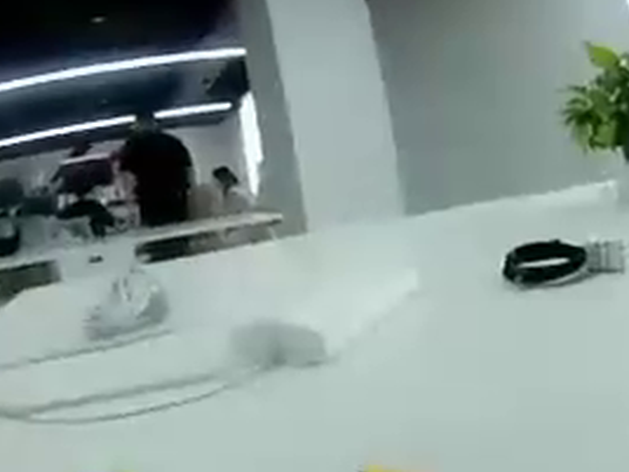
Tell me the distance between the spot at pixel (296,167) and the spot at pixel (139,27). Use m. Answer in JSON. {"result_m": 2.25}
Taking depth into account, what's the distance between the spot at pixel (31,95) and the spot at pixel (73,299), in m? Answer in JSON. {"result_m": 4.67}
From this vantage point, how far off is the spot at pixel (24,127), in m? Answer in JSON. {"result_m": 4.46}
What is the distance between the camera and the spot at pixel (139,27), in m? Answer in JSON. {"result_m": 3.95}
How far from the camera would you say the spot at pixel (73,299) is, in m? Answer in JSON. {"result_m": 0.79}
